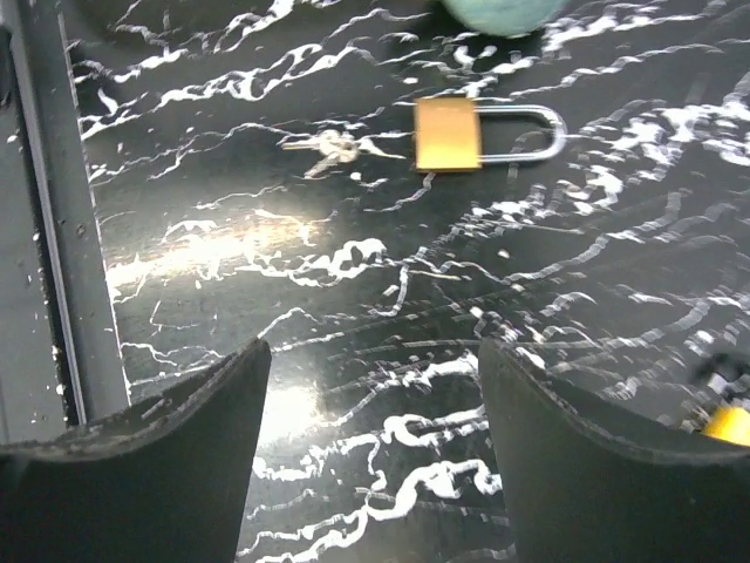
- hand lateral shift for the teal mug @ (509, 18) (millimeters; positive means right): 95
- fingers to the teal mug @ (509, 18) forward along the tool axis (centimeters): 27.2
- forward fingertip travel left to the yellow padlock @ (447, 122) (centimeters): 23.1
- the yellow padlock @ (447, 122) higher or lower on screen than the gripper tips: higher
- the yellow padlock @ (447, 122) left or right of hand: right
